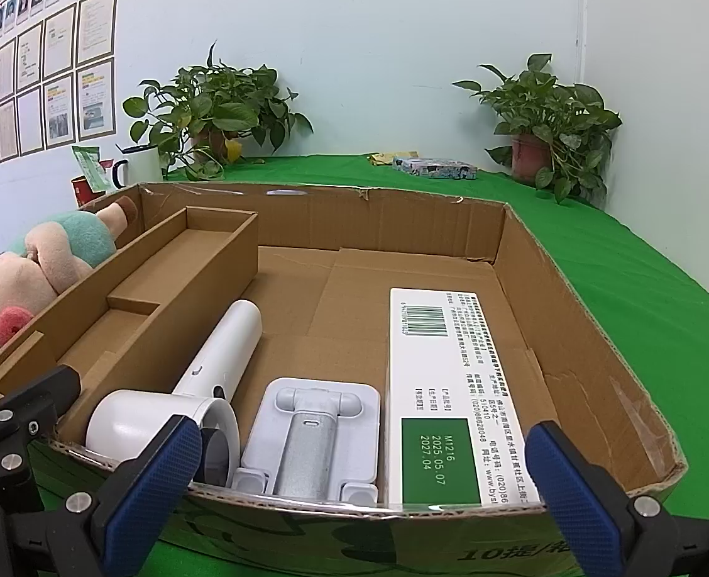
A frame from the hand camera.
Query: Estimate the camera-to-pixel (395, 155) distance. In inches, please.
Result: 43.1 in.
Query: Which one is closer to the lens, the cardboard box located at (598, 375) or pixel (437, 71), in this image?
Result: The cardboard box located at (598, 375).
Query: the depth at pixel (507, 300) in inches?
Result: 13.7 in.
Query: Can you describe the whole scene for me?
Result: A large open cardboard box sits on a green-covered table, with a white handheld device, a light grey stand-like object and a white printed package inside it. A narrower cardboard tray and a plush toy are on the left. Potted leafy plants stand near the pale wall at the back, and framed papers hang at the upper left.
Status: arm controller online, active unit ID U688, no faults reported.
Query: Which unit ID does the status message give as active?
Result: The active unit ID is U688.
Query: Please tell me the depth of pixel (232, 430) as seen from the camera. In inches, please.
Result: 6.2 in.
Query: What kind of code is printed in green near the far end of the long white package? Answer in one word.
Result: Barcode
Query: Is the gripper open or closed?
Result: It is open.
